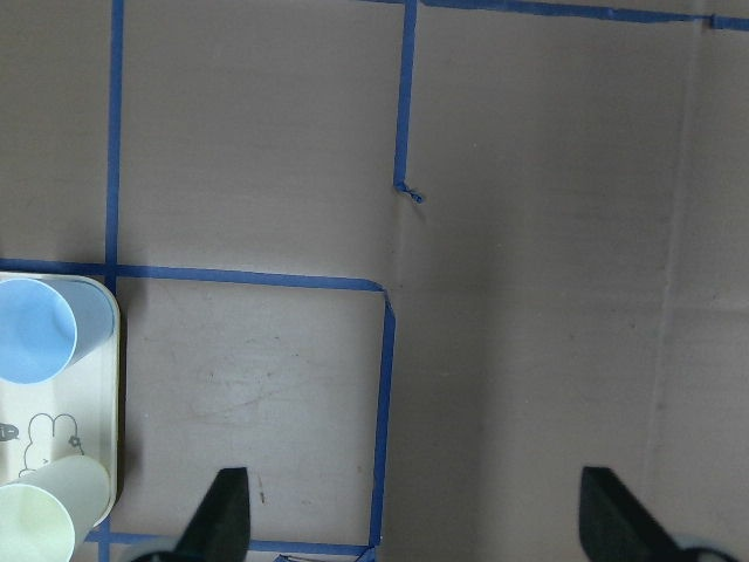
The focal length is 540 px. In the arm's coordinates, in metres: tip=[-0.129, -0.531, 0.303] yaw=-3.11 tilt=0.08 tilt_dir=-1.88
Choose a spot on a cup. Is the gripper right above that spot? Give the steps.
Cup: at (55, 321)
Going straight down, the gripper lands at: (385, 337)
Gap right in the picture ≈ -0.282 m
Gap up in the picture ≈ 0.020 m
Picture right, in the arm's axes = (cos(yaw), sin(yaw)) = (cos(-3.11), sin(-3.11)) = (-1.000, -0.032)
Picture up, in the arm's axes = (-sin(yaw), cos(yaw)) = (0.032, -1.000)
Move = gap right · picture right + gap up · picture up = -0.282 · (-1.000, -0.032) + 0.020 · (0.032, -1.000) = (0.283, -0.011) m
Target = tip + move = (-0.129, -0.531) + (0.283, -0.011) = (0.154, -0.542) m
Distance to move = √(0.283² + (-0.011)²) = 0.283 m
Lined up (within 0.02 m)? 0.283 ≥ 0.02, so no
